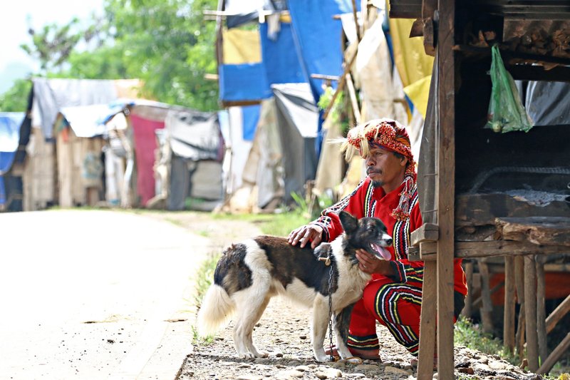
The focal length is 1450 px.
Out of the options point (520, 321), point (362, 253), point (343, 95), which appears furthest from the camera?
point (343, 95)

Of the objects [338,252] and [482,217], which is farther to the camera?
[338,252]

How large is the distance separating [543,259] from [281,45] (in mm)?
18283

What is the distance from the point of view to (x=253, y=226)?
2851 centimetres

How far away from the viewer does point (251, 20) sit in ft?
104

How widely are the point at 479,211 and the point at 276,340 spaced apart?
4030 millimetres

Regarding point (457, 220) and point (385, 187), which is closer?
point (457, 220)

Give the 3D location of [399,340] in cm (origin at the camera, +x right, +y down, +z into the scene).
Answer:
(72, 95, 912)

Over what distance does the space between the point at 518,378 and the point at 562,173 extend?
5.92ft

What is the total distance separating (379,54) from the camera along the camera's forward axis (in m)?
15.6

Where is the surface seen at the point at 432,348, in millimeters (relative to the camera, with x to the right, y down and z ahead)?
(754, 814, 7429)

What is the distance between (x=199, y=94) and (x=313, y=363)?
50.4 metres

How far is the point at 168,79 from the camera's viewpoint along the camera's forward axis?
2301 inches

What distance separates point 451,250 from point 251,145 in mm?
29484

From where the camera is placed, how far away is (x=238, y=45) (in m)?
35.2

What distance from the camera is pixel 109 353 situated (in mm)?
9108

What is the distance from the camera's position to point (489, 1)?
7.24 metres

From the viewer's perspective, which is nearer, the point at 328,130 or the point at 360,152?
the point at 360,152

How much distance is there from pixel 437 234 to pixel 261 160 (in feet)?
94.6

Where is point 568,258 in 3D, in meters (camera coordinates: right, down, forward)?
(2.84, 0.68, 14.49)

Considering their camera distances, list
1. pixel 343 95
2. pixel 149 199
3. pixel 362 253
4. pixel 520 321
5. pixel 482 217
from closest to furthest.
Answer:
pixel 482 217, pixel 362 253, pixel 520 321, pixel 343 95, pixel 149 199

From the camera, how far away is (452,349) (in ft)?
23.3

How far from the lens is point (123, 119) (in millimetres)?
47129
